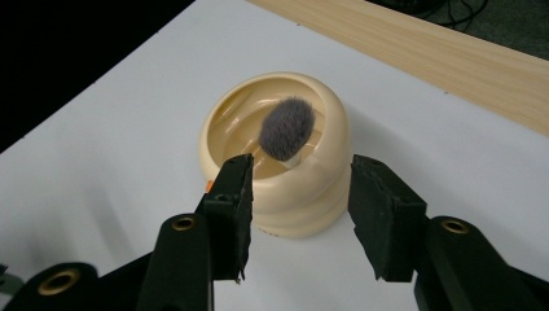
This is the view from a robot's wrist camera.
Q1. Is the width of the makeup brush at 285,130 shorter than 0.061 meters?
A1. yes

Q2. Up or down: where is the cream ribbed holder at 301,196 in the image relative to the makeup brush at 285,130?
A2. down

